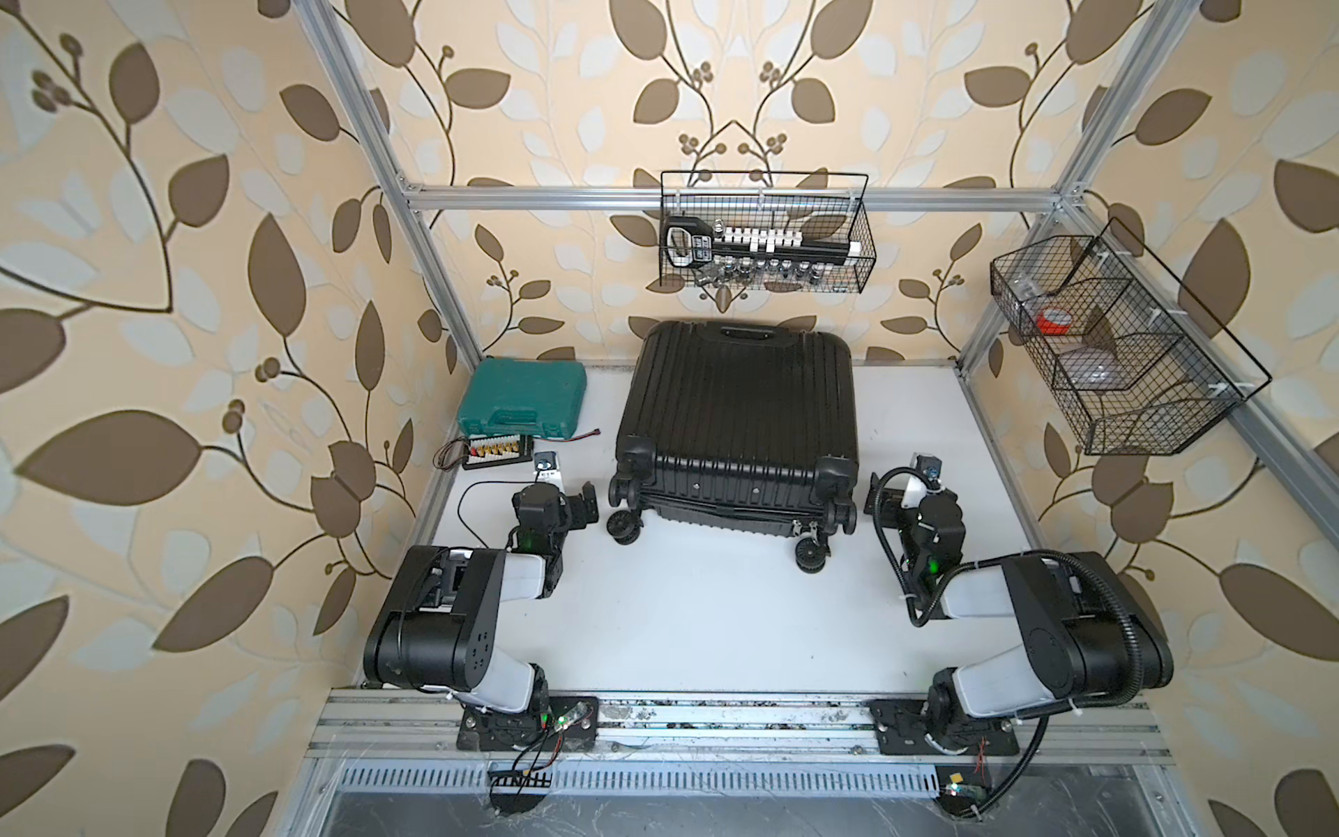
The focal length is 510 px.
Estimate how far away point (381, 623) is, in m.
0.461
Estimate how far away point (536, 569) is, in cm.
67.3
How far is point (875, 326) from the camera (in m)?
1.191
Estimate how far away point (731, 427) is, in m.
0.843
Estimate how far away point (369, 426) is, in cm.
87.4
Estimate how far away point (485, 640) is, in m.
0.483
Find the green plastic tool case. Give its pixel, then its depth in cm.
(499, 397), 113.4 cm
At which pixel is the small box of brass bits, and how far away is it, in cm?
(482, 451), 105.7 cm
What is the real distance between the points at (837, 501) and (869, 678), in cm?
29.3
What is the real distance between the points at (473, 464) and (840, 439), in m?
0.722
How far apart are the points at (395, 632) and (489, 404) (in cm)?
69.3
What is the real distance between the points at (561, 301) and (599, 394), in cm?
22.9
